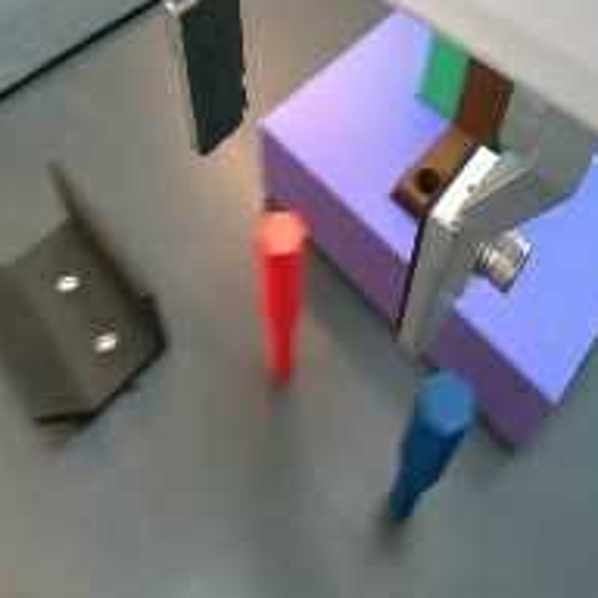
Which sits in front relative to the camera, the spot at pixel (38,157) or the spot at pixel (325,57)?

The spot at pixel (38,157)

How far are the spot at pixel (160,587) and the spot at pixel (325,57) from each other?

375 mm

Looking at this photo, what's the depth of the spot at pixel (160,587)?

260 mm

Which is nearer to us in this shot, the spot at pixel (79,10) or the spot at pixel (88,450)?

The spot at pixel (88,450)

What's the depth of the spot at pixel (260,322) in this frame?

337 mm

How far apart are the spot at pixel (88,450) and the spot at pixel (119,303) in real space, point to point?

79 mm

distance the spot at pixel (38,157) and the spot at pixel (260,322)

228 mm

